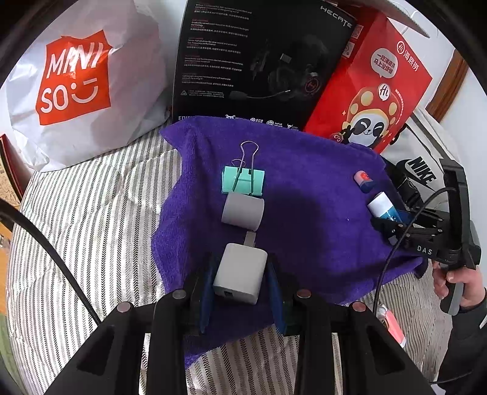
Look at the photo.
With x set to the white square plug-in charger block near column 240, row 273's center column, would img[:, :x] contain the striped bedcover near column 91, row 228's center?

Yes.

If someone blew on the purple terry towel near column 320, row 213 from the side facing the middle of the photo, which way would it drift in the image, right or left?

Right.

